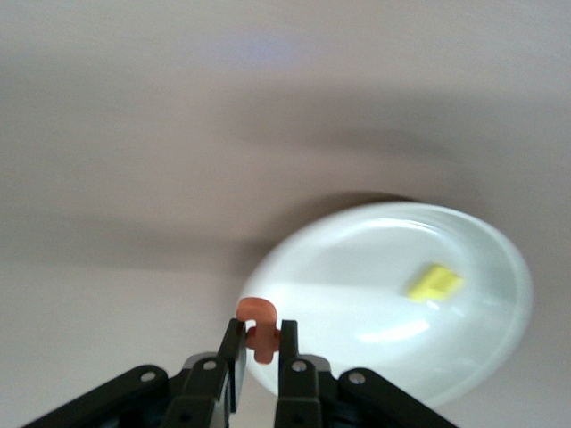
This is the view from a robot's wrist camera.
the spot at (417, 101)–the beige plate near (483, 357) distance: 20.6 cm.
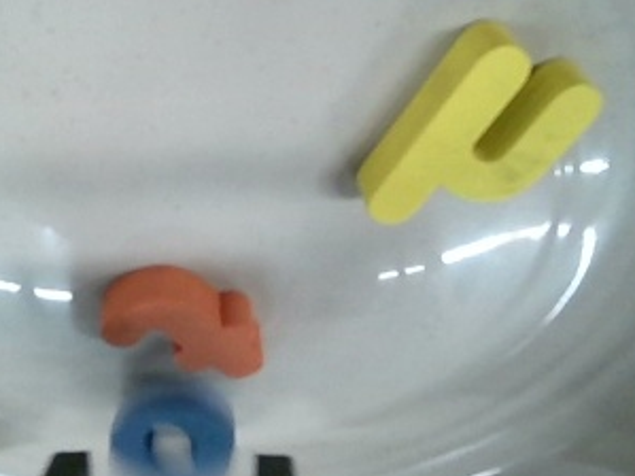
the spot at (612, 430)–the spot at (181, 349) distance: 9.1 cm.
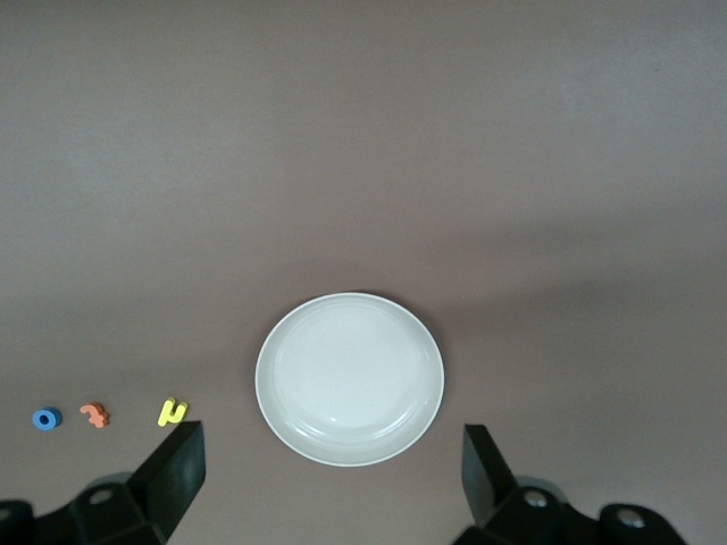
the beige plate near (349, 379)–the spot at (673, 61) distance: 45.7 cm.
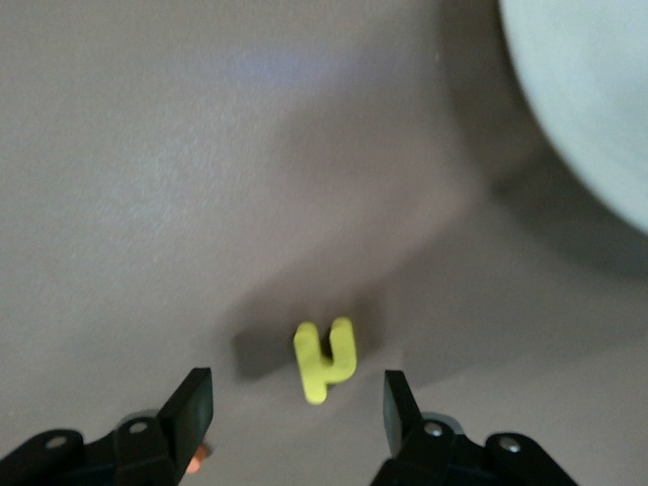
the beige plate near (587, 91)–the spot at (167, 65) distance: 14.2 cm.
